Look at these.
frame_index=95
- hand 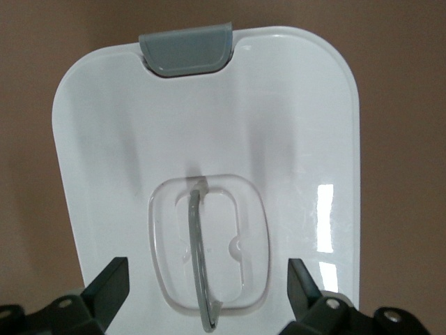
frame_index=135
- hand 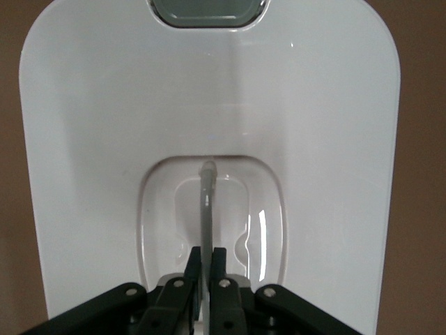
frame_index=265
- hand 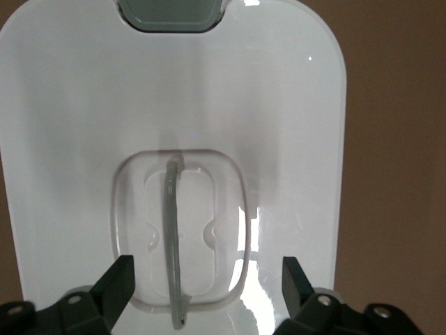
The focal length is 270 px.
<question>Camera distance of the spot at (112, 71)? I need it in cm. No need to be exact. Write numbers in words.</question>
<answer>Seventeen centimetres</answer>
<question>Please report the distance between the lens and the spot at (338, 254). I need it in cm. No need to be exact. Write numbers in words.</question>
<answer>Twenty-three centimetres</answer>
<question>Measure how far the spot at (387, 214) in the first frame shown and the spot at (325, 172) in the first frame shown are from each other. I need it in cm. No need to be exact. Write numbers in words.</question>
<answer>Twenty-two centimetres</answer>
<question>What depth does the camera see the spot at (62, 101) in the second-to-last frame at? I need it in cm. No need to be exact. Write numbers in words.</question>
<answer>Sixteen centimetres</answer>
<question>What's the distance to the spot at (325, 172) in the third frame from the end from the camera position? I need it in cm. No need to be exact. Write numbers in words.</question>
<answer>Twenty centimetres</answer>
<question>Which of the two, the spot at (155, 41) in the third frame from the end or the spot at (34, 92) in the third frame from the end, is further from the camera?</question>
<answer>The spot at (34, 92) in the third frame from the end</answer>
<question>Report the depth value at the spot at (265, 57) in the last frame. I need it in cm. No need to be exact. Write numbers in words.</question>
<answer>Seventeen centimetres</answer>
